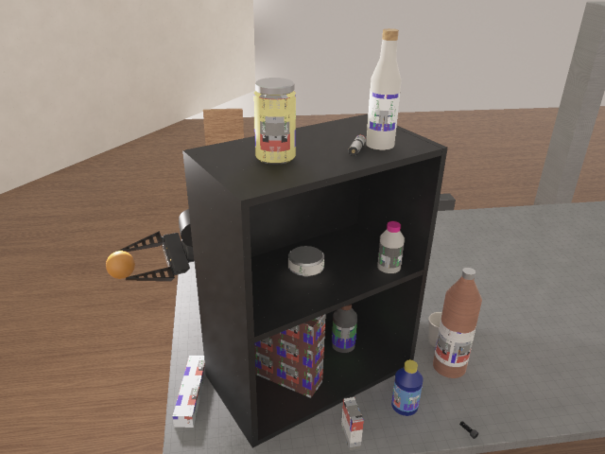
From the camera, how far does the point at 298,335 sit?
1231 mm

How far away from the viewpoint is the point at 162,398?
228.6 cm

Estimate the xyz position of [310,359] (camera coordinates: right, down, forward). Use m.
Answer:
(0.019, 0.312, 1.248)

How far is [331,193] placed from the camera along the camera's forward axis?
1349 mm

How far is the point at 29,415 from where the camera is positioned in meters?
2.199

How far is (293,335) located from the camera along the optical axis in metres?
1.239

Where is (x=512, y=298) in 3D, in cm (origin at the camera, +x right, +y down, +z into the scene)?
(67.4, 22.9, 169.6)

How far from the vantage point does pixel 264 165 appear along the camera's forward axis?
3.348 ft

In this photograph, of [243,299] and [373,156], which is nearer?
[243,299]

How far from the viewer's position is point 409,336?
137.8 centimetres

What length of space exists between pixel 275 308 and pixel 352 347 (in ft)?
1.342

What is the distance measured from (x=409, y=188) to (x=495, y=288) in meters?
0.705

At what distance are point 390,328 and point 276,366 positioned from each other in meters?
0.337

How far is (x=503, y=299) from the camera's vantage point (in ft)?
5.546

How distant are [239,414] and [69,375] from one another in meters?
1.501

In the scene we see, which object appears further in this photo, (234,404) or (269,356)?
(269,356)

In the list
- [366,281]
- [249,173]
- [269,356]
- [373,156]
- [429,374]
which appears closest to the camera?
[249,173]
